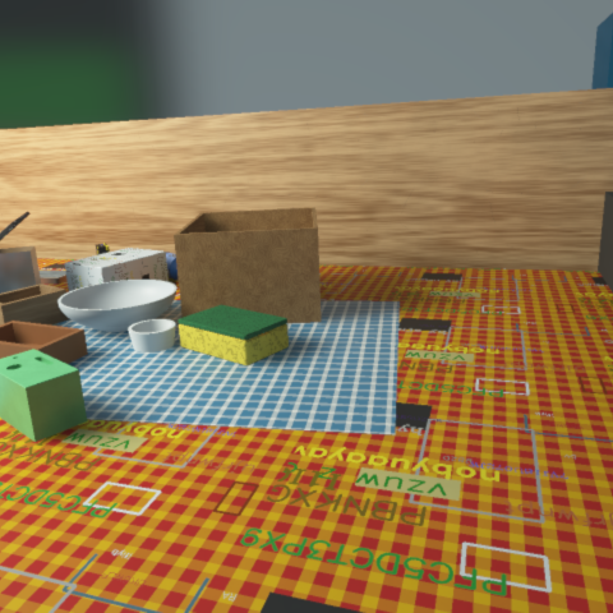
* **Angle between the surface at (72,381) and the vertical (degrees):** 1°
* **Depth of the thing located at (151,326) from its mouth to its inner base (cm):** 1.9cm
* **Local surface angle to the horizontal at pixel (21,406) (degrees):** 90°
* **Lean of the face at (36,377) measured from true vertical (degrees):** 88°
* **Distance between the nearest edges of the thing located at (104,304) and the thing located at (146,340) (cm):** 1.2cm
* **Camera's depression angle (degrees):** 16°
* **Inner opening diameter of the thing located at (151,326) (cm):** 4.8cm
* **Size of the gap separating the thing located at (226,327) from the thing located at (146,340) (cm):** 0.9cm
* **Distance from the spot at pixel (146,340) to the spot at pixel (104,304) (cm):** 18.9cm
